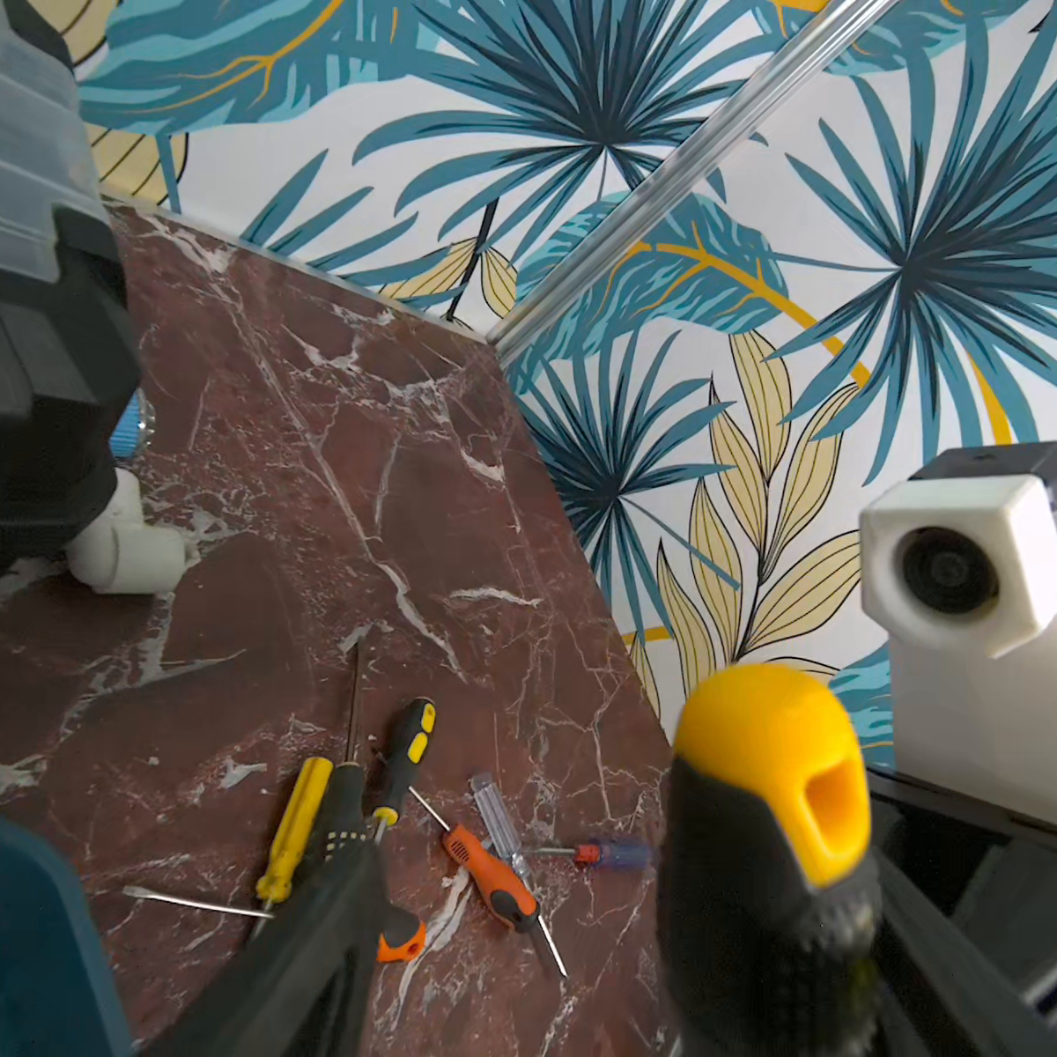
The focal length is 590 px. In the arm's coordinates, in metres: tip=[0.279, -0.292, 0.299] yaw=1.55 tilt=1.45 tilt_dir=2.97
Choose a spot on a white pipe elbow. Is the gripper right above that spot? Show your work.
White pipe elbow: pixel (125, 549)
Where the gripper would land: below the image
Offset right in the image: about -0.079 m
Offset up in the image: about 0.184 m
Image right, in the arm's axes = (cos(yaw), sin(yaw)) = (cos(1.55), sin(1.55)) = (0.021, 1.000)
Image up, in the arm's axes = (-sin(yaw), cos(yaw)) = (-1.000, 0.021)
Move = offset right * image right + offset up * image up = -0.079 * (0.021, 1.000) + 0.184 * (-1.000, 0.021) = (-0.186, -0.075) m
Target = tip + move = (0.279, -0.292) + (-0.186, -0.075) = (0.093, -0.367) m
Distance to move = sqrt((-0.186)^2 + (-0.075)^2) = 0.201 m
Lined up (within 0.02 m)? 0.201 >= 0.02, so no
